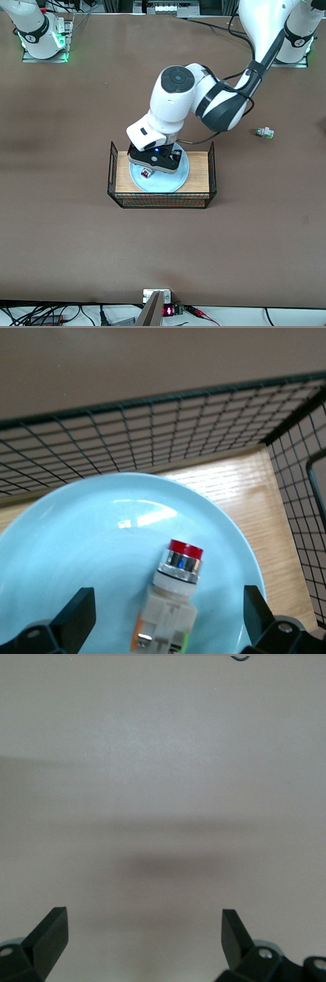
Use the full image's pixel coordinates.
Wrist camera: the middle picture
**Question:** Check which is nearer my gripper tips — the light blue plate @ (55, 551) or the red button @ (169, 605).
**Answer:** Looks like the red button.

